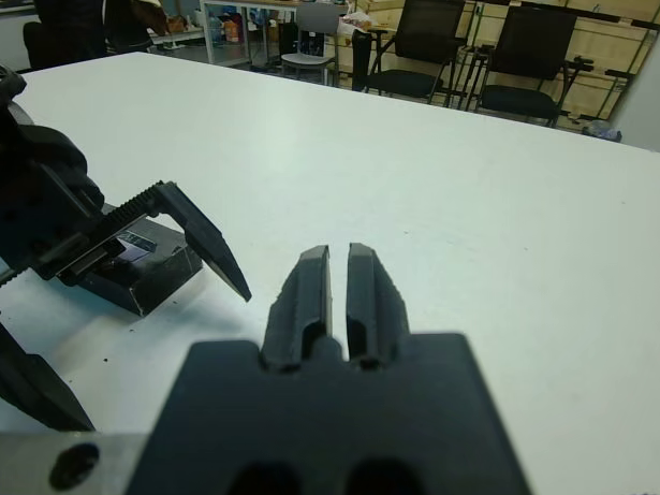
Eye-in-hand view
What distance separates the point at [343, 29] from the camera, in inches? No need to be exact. 95 in
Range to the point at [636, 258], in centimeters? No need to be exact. 27 cm
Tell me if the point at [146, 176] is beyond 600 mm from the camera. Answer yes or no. no
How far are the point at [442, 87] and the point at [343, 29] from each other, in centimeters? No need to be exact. 84 cm
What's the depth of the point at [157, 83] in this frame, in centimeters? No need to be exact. 62 cm
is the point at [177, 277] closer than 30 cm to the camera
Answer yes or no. yes
